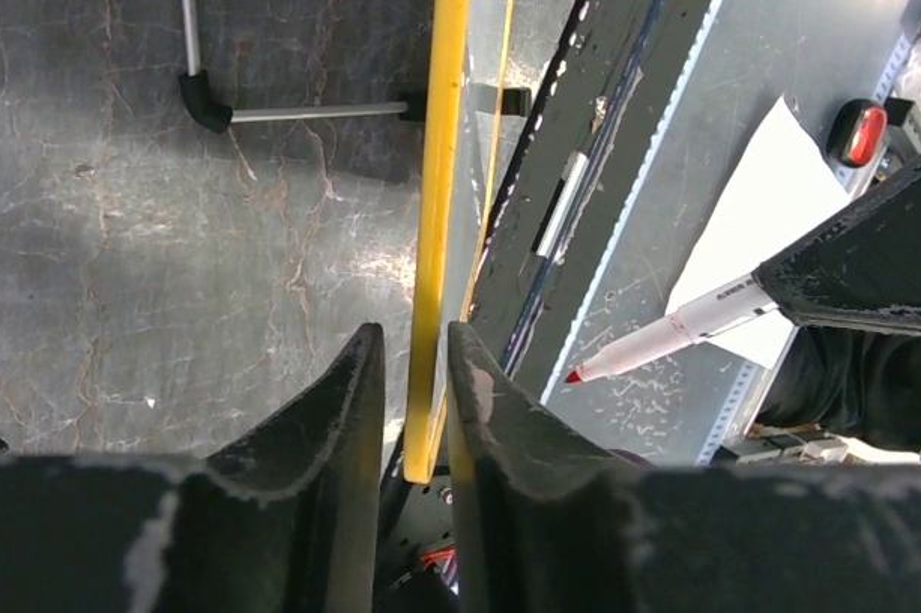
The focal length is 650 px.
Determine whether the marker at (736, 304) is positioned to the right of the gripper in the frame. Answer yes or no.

Yes.

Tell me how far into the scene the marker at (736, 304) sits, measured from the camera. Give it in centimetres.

I'd say 15 cm.

